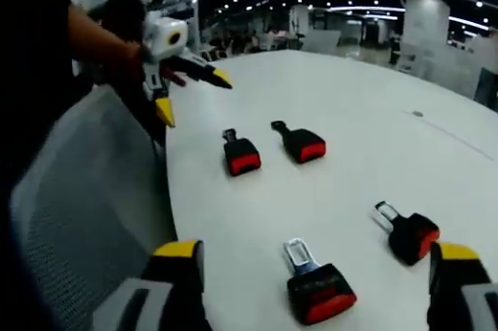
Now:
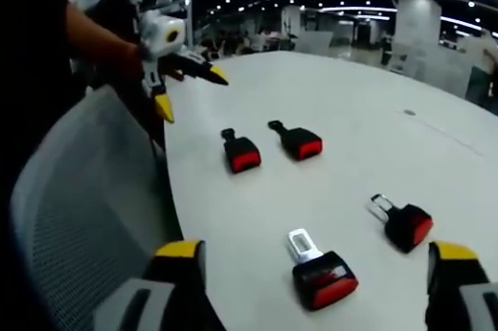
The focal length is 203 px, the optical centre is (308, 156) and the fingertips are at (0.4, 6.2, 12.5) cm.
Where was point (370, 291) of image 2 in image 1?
[369, 306]
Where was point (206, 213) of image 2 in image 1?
[203, 218]
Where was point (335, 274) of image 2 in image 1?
[332, 289]
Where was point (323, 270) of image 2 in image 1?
[319, 284]
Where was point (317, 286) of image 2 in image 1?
[312, 301]
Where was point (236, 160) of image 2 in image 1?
[234, 162]
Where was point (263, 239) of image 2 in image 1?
[261, 247]
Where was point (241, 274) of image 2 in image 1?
[236, 283]
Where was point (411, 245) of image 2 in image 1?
[416, 258]
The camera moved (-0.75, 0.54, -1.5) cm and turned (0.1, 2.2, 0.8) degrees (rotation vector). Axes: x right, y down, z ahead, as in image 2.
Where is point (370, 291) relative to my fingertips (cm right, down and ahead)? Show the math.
Match in image 1: (369, 306)
Lens distortion: too large to triangulate
Estimated depth ≈ 15.8 cm
Right of the camera ≈ 6.0 cm
Down from the camera ≈ 13.1 cm
From the fingertips = (right, down, depth) − fingertips = (6.0, 13.1, 15.8) − (0.4, 6.2, 12.5) = (5.6, 6.9, 3.3) cm
Would closing now pinch that exact spot? no
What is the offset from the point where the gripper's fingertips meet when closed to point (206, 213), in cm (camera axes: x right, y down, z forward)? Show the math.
Match in image 1: (203, 218)
Lens distortion: too large to triangulate
Estimated depth ≈ 22.9 cm
Right of the camera ≈ -13.0 cm
Down from the camera ≈ 7.4 cm
From the fingertips = (right, down, depth) − fingertips = (-13.0, 7.4, 22.9) − (0.4, 6.2, 12.5) = (-13.4, 1.2, 10.4) cm
Would closing now pinch that exact spot? no
